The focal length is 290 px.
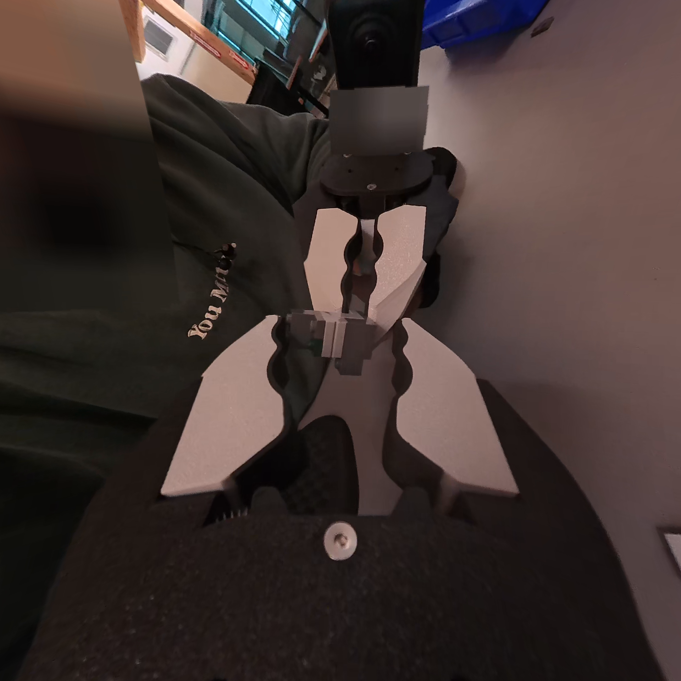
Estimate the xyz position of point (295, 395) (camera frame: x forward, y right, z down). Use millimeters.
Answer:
(367, -58, 71)

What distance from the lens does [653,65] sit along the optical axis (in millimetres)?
170

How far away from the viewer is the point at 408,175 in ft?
0.572

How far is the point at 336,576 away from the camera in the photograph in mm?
45

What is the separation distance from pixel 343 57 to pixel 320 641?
0.212 meters

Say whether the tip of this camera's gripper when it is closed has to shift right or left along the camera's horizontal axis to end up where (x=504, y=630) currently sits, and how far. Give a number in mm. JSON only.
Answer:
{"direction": "right", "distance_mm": 23}

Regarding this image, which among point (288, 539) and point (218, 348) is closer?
point (288, 539)

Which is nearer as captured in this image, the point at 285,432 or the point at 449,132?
the point at 285,432

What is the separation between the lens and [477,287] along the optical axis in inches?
8.74

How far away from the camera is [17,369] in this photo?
0.225 meters

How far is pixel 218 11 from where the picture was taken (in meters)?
3.920

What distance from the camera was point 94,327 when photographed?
25.4 centimetres

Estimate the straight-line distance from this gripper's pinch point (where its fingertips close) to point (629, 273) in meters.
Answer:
0.150

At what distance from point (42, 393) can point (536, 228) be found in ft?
1.300

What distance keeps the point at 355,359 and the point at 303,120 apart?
1.353 feet

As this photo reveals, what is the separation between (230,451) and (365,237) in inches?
6.47

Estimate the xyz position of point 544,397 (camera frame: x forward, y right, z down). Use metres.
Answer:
(0.160, 0.114, 0.032)

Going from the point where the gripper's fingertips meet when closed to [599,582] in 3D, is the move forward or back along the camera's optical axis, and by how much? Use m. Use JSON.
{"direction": "back", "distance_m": 0.096}

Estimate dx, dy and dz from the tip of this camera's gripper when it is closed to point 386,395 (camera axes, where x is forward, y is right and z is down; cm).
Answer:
(12.2, 4.3, 6.0)

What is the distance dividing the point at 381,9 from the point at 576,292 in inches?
6.71

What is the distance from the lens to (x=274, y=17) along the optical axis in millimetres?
3915

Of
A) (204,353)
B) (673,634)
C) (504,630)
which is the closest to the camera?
(504,630)

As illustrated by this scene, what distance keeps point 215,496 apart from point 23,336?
28.4 cm

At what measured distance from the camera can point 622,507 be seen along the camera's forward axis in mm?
122

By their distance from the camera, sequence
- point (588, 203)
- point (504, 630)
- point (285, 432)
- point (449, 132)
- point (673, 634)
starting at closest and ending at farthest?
point (504, 630), point (285, 432), point (673, 634), point (588, 203), point (449, 132)

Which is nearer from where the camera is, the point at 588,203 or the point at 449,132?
the point at 588,203

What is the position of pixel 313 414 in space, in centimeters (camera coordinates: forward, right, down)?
(36.8, -3.5, 9.5)
